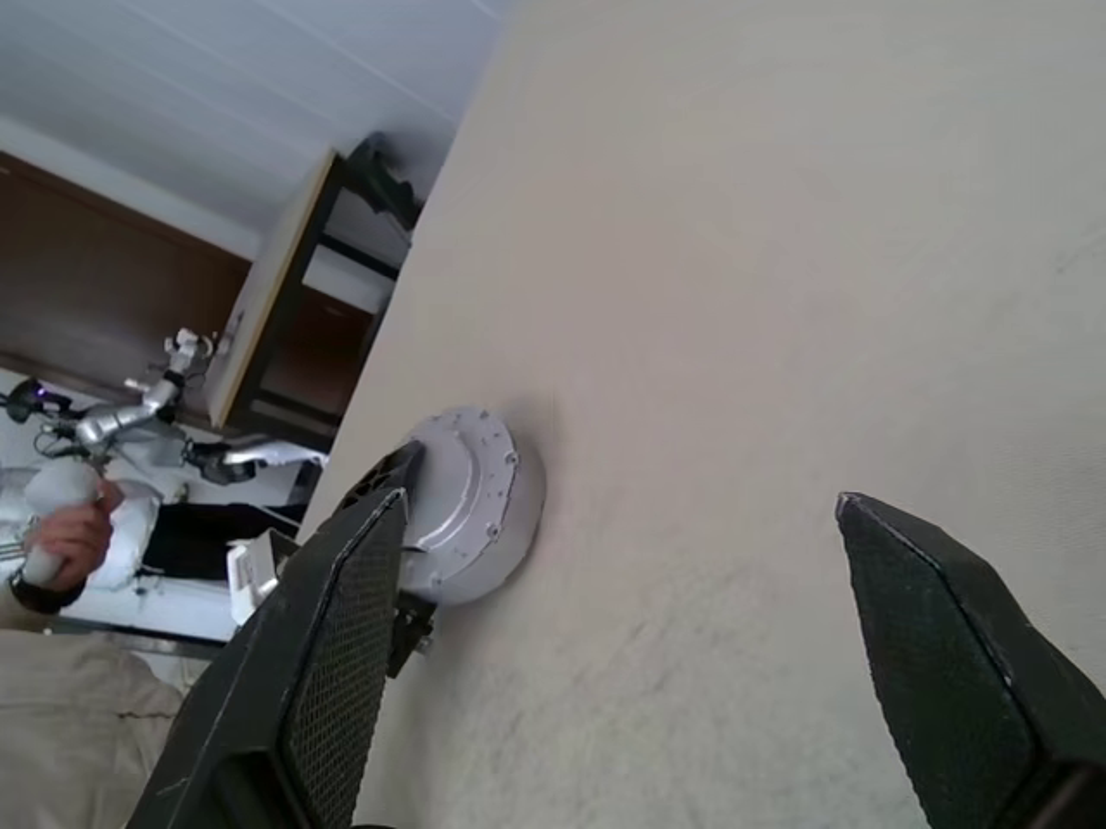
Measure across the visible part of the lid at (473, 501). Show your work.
True size ≈ 8.7 cm
Edges: (468, 601), (479, 408)
Size in the image = sqrt((479 - 468)^2 + (601 - 408)^2) = 193 px
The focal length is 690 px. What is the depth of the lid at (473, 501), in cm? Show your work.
Distance = focal length * true size / size in the image = 690 * 8.7 / 193 = 31.1 cm
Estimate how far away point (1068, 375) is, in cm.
15.3
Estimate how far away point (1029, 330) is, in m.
0.164
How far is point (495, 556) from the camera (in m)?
0.288
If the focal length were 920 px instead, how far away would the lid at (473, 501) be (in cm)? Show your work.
Distance = focal length * true size / size in the image = 920 * 8.7 / 193 = 41.5 cm
